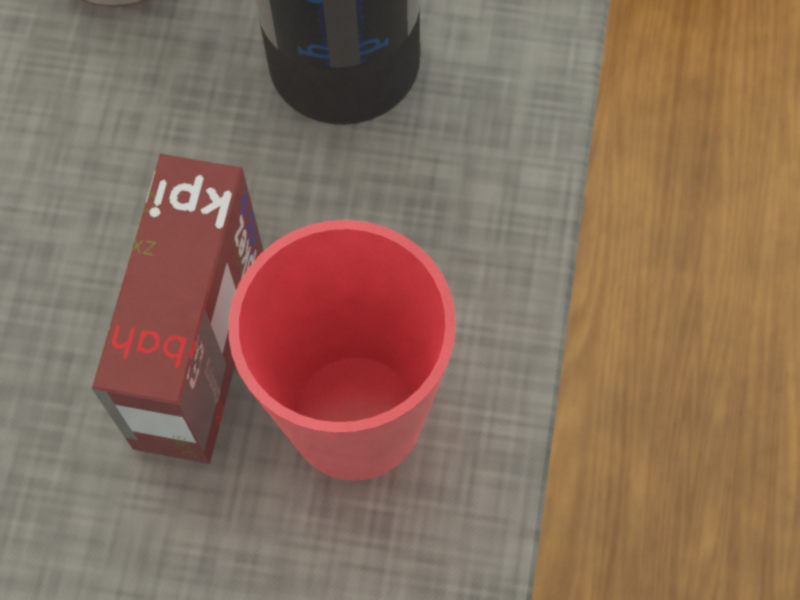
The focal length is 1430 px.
the cup @ (344, 342) depth from viewpoint:
500mm
the point at (574, 360) depth from viewpoint:
1439mm
the box @ (179, 310) depth from viewpoint:
449mm
